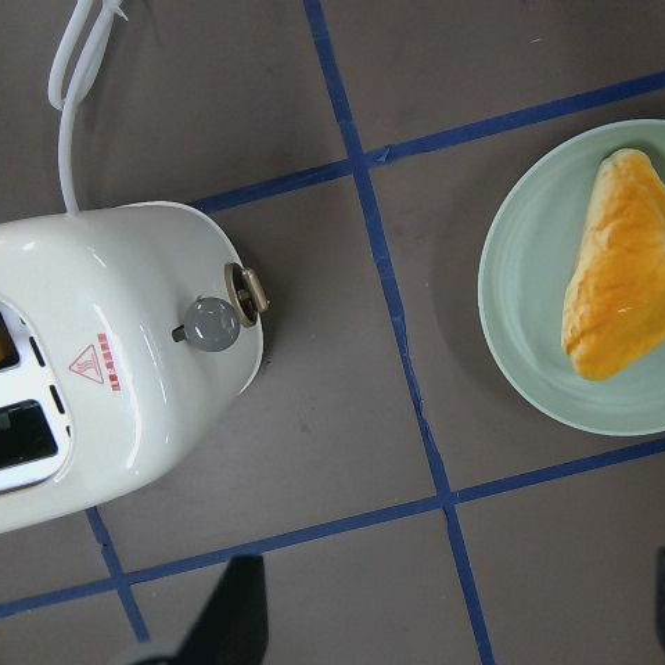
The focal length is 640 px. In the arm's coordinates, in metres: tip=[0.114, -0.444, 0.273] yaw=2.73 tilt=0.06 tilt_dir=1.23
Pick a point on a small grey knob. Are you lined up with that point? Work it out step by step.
Small grey knob: at (209, 326)
Spot straight below the gripper: (425, 355)
Offset right in the picture ≈ -0.098 m
Offset up in the picture ≈ 0.044 m
Picture right, in the arm's axes = (cos(yaw), sin(yaw)) = (cos(2.73), sin(2.73)) = (-0.916, 0.400)
Picture up, in the arm's axes = (-sin(yaw), cos(yaw)) = (-0.400, -0.916)
Move = offset right × picture right + offset up × picture up = -0.098 × (-0.916, 0.400) + 0.044 × (-0.400, -0.916) = (0.072, -0.080) m
New position = tip + move = (0.114, -0.444) + (0.072, -0.080) = (0.186, -0.524) m
Length of the move = √(0.072² + (-0.080)²) = 0.108 m
Lined up (within 0.02 m)? 0.108 ≥ 0.02, so no
